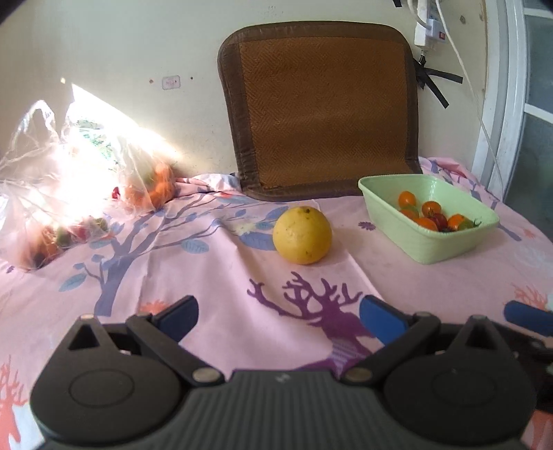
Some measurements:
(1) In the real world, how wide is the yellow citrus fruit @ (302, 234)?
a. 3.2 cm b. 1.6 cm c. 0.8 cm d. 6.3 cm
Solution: d.
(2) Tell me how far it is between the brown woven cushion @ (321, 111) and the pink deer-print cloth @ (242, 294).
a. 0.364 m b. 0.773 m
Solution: a.
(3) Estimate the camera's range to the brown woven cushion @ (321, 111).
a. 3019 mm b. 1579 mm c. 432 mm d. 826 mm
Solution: c.
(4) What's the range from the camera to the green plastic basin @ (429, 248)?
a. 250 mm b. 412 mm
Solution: a.
